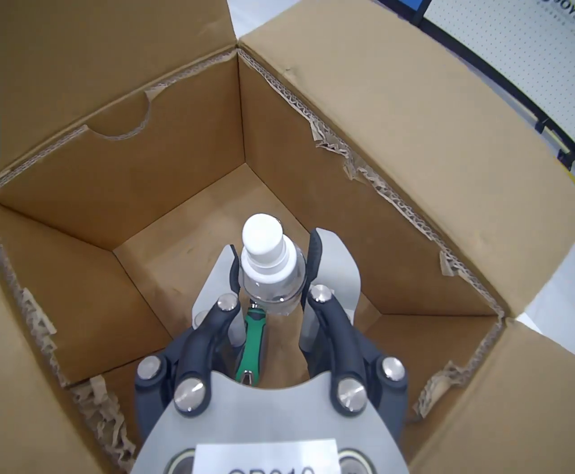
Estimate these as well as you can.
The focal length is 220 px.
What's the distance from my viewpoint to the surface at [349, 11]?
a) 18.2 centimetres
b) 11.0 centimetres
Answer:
a) 18.2 centimetres
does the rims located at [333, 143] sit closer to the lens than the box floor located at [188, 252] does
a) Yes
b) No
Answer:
a) Yes
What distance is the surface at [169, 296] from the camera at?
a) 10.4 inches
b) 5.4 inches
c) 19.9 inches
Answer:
a) 10.4 inches
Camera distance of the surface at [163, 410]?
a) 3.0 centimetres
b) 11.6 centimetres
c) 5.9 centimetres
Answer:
c) 5.9 centimetres
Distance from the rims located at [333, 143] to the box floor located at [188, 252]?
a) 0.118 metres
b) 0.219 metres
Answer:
b) 0.219 metres
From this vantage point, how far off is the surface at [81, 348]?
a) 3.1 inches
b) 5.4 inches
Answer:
b) 5.4 inches
